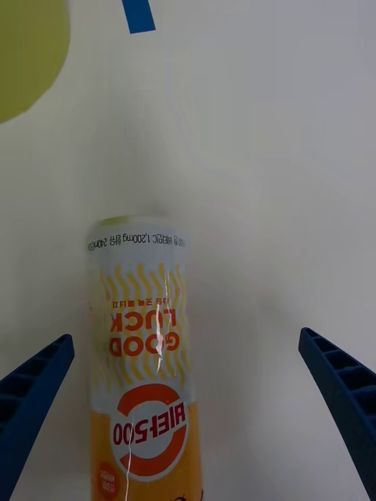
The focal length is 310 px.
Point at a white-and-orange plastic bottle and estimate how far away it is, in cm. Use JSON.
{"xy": [145, 352], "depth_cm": 13.0}
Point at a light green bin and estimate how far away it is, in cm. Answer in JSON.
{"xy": [27, 55], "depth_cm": 20.3}
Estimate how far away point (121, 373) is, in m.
0.128
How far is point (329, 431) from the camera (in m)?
0.180
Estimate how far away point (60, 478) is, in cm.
16.5
